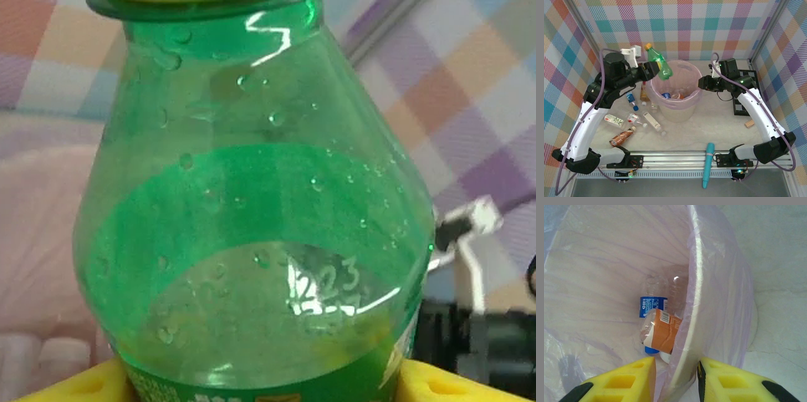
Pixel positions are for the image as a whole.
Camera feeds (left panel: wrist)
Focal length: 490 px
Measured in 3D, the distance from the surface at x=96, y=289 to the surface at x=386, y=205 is 2 in.
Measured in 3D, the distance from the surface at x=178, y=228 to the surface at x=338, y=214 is 1 in.
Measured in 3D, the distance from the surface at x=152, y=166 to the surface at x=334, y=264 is 1 in.
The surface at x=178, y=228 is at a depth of 3 in.
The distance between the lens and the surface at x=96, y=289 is 3 in.
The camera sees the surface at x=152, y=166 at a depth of 3 in.
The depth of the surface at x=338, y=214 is 3 in.
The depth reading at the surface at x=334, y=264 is 3 in.
